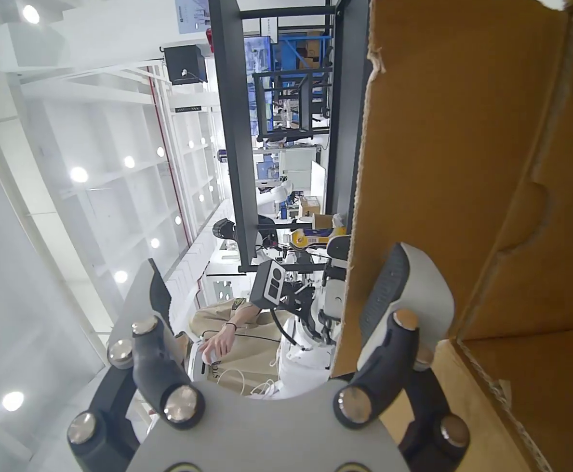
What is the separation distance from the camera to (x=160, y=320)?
0.261 ft

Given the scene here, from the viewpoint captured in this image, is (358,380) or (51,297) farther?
(51,297)

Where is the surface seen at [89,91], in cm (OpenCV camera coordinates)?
(-292.0, -213.9, 319.1)

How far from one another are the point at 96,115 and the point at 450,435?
480.6 centimetres

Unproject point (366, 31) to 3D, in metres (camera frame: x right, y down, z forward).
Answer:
(0.175, -0.444, 0.476)

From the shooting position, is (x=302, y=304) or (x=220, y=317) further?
(x=220, y=317)

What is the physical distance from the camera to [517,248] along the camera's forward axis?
14.6cm

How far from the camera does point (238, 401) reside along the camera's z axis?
0.200 feet

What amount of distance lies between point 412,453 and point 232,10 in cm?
81.6

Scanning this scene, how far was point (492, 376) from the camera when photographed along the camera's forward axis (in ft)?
0.54

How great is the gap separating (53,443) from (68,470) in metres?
0.37

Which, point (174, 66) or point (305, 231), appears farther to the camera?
point (174, 66)

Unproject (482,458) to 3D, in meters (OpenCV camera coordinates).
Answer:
(0.138, 0.157, 0.150)

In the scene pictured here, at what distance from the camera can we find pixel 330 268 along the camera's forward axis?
32.1 cm

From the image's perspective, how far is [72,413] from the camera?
2627 millimetres

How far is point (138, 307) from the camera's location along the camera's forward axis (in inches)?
3.42

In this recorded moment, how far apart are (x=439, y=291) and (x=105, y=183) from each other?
14.600ft

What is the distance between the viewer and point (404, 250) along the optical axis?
9.0 cm

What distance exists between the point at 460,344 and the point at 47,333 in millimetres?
4036

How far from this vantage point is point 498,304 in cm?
16.8

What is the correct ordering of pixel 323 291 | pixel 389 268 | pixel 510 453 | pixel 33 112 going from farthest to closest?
1. pixel 33 112
2. pixel 323 291
3. pixel 510 453
4. pixel 389 268

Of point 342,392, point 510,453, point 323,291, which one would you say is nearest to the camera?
point 342,392

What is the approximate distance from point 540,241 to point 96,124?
4.76 metres
